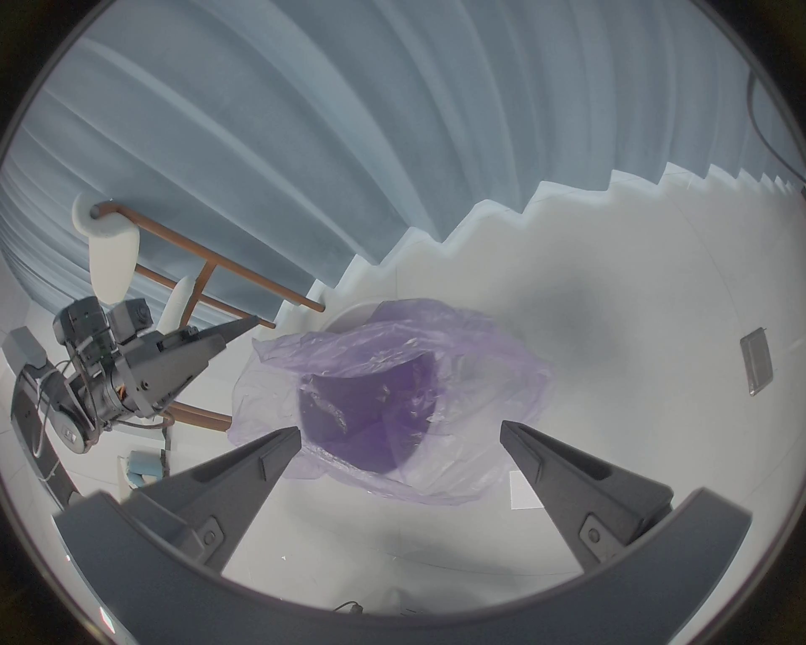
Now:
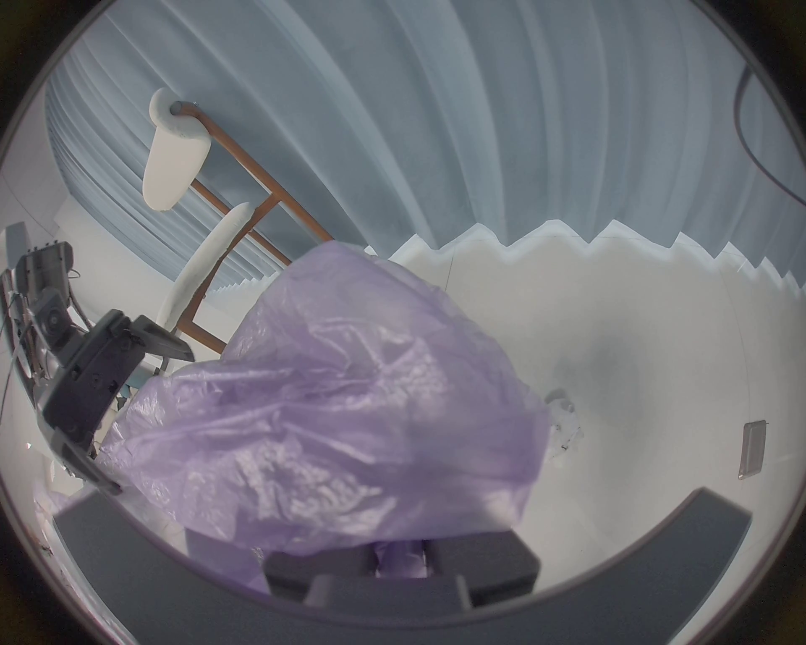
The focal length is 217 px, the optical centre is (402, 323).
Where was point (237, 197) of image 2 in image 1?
[180, 269]
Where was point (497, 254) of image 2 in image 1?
[437, 251]
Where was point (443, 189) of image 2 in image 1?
[363, 206]
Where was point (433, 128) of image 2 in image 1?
[333, 152]
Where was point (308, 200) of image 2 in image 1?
[244, 253]
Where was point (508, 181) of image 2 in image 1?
[418, 180]
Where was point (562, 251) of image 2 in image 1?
[498, 228]
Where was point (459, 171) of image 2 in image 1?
[373, 184]
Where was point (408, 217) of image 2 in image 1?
[343, 241]
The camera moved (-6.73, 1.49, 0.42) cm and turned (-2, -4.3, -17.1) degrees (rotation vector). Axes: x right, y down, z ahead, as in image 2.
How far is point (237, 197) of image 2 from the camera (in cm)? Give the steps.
Same point in image 1: (180, 269)
Lens distortion: too large to triangulate
Depth ≈ 54.4 cm
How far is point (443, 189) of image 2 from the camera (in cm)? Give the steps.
Same point in image 1: (363, 206)
Lens distortion: too large to triangulate
Depth ≈ 46.0 cm
